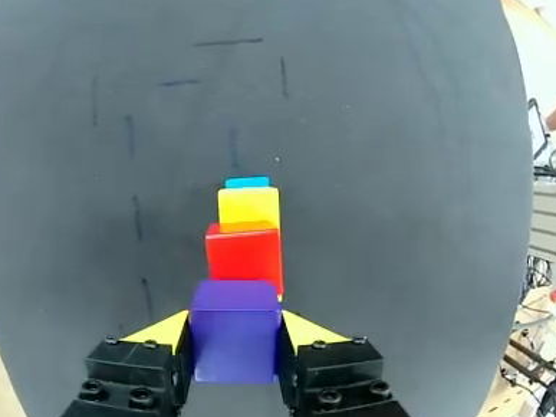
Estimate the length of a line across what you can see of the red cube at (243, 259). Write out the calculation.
Actual span ~ 3.1 cm
Opposite edges: (207, 260), (281, 258)
Span in pixels = sqrt((281 - 207)**2 + (260 - 258)**2) = 74 px
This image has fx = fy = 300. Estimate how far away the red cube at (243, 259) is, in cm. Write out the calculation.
Distance from the camera = focal length * actual span / span in pixels = 300 * 3.1 / 74 = 12.6 cm
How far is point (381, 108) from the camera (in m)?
0.24
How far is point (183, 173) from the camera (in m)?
0.24
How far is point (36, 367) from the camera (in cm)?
25.3
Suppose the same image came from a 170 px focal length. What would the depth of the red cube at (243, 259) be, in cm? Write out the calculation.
Distance from the camera = focal length * actual span / span in pixels = 170 * 3.1 / 74 = 7.1 cm
